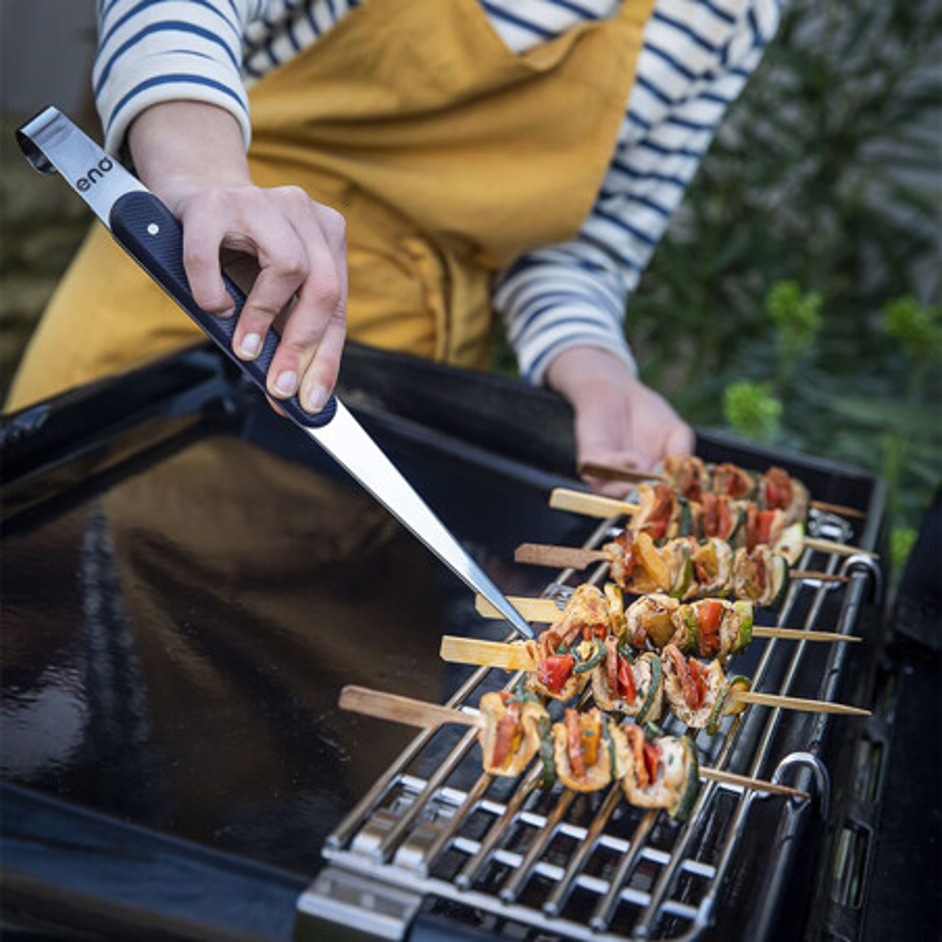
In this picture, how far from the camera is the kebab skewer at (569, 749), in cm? 96.0
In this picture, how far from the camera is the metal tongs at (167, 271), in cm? 100.6
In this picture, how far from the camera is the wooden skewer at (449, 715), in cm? 95.8
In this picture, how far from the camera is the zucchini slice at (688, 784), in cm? 94.4
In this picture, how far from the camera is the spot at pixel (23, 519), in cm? 119.1
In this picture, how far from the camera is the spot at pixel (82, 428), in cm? 131.5
